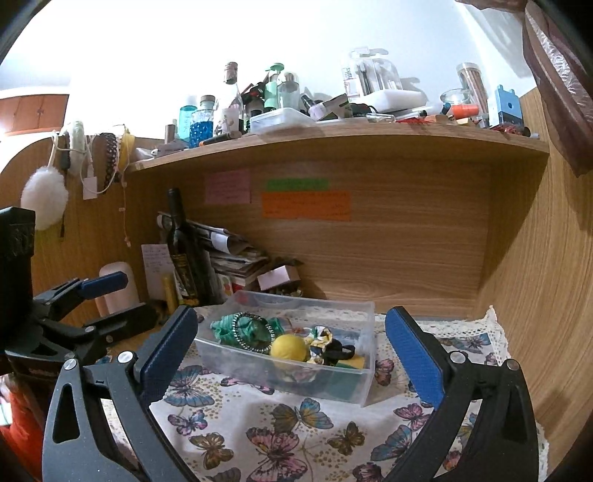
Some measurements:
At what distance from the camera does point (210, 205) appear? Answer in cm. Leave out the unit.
59.1

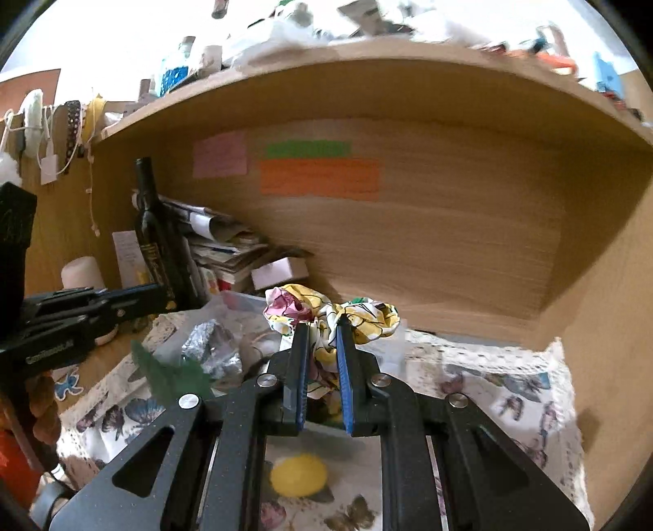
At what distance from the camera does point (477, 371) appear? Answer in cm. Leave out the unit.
27.1

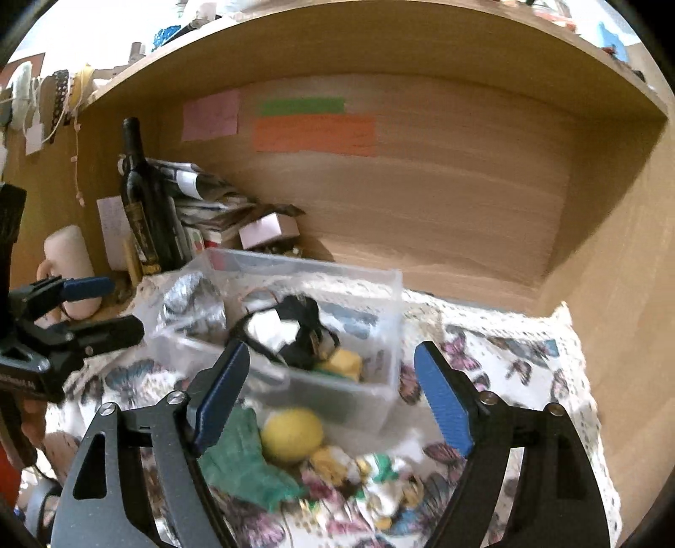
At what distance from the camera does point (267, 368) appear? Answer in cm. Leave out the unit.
17.5

